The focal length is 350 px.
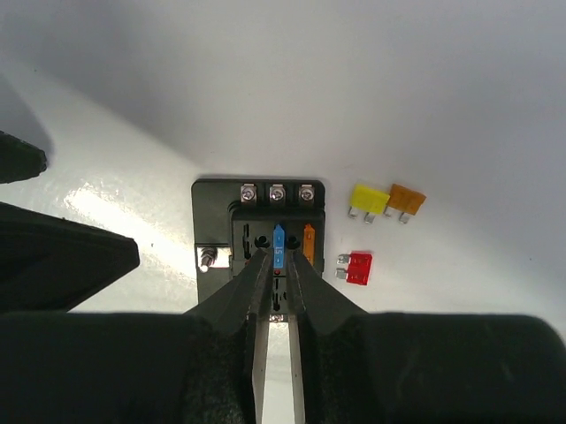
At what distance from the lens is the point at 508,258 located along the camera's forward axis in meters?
0.201

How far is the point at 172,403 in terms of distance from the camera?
0.107 ft

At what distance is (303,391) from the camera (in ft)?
0.259

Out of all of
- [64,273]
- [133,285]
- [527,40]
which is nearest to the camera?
[64,273]

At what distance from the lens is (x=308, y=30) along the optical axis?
16.3 centimetres

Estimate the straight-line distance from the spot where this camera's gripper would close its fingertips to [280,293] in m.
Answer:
0.043

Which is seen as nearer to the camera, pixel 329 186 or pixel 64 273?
pixel 64 273

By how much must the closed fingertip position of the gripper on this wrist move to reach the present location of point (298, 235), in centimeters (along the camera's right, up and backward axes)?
(1.2, 0.8, -2.4)

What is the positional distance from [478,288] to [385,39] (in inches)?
5.96

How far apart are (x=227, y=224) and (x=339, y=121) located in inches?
3.08

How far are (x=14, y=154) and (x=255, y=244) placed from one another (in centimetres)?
12.1

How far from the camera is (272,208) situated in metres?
0.175

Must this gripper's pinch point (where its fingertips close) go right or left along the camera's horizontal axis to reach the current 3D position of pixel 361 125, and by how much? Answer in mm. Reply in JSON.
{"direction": "right", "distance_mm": 44}

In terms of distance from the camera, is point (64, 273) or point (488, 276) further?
point (488, 276)

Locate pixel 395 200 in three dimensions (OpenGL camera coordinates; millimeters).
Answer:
(59, 8, -186)

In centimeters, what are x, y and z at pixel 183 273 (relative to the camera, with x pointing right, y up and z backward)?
(-5.9, -3.4, -20.1)

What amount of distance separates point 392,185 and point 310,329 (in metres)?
0.137

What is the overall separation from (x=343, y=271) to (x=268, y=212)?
6.2 cm

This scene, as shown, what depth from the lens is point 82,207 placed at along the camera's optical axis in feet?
0.617

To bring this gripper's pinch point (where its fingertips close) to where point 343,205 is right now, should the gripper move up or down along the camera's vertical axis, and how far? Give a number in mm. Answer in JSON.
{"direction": "up", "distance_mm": 23}

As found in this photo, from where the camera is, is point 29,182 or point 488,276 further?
point 488,276

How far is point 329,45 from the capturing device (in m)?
0.165

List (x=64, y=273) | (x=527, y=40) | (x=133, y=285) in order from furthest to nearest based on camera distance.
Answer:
(x=133, y=285)
(x=527, y=40)
(x=64, y=273)

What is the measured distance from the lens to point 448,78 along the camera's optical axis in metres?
0.170

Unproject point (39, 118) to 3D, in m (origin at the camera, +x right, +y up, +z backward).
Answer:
(-0.125, 0.048, -0.174)

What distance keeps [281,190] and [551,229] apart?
15.6cm

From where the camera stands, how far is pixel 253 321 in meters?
0.080
